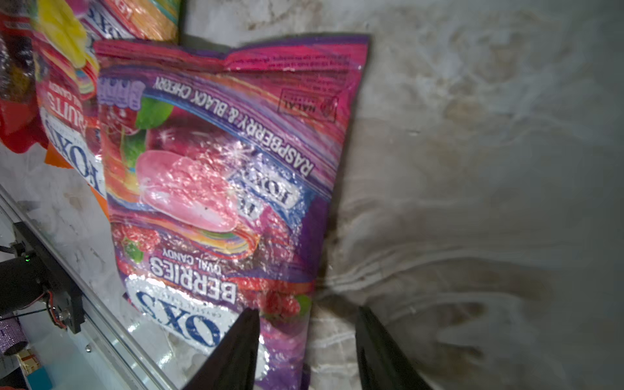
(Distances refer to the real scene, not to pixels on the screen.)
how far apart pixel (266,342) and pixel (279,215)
6.1 cm

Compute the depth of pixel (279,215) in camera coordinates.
9.0 cm

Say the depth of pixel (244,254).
10.0 cm

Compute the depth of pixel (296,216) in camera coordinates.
8.8 cm

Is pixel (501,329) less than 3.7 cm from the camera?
no

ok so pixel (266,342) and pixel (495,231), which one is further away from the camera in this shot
pixel (266,342)

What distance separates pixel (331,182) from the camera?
8.6 cm

